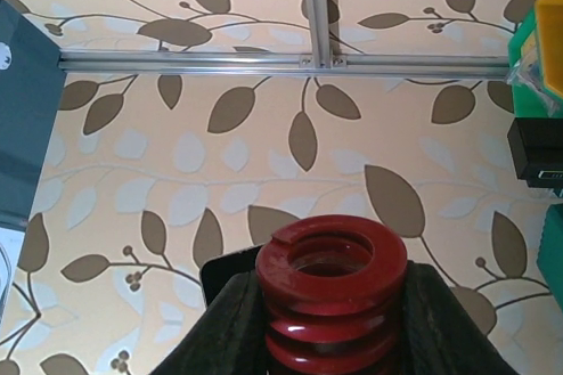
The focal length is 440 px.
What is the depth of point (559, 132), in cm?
59.3
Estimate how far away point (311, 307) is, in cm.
8.0
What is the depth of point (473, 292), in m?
0.717
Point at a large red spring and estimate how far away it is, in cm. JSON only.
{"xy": [313, 315], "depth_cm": 8.0}
